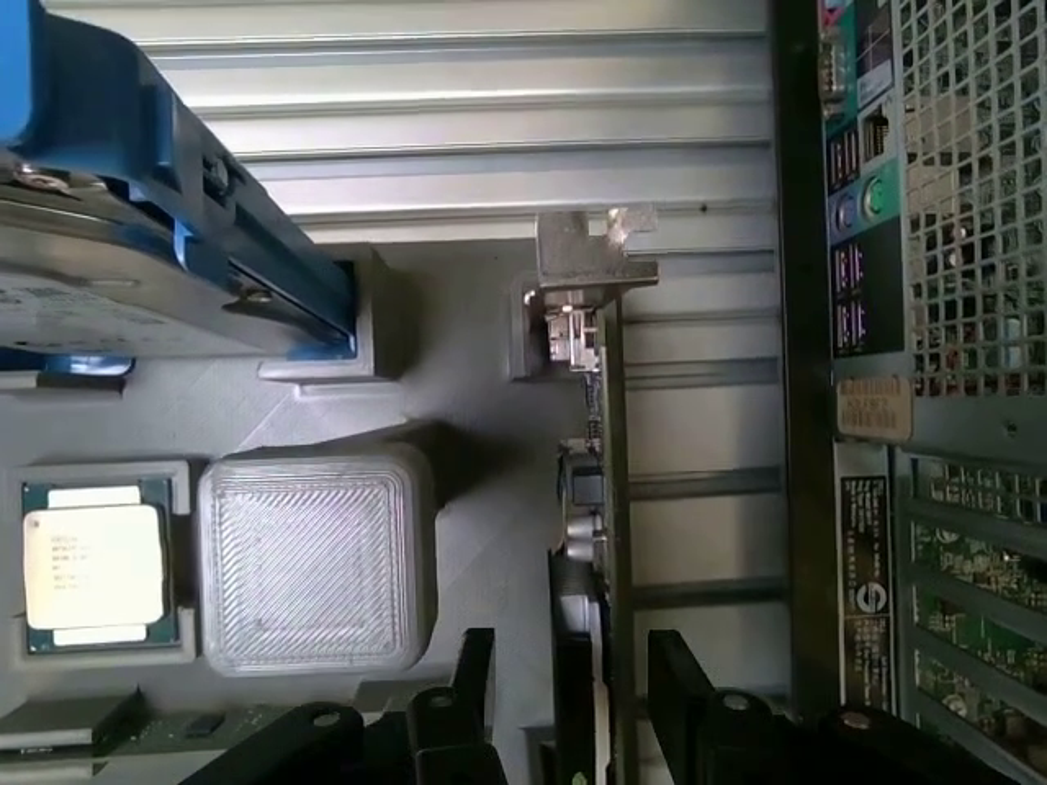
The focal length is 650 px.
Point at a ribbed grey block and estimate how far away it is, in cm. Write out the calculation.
Position in the image: (319, 555)
Edge pixels: (200, 562), (434, 556)
Apparent size = sqrt((434 - 200)^2 + (562 - 556)^2) = 234 px
True size: about 2.9 cm
Distance = focal length * true size / apparent size = 650 * 2.9 / 234 = 8.1 cm
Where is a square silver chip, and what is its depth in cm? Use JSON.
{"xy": [94, 565], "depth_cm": 19.8}
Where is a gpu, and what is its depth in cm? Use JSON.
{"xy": [597, 475], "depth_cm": 14.9}
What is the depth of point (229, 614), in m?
0.079
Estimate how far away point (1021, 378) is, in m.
0.136
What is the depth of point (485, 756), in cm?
8.8
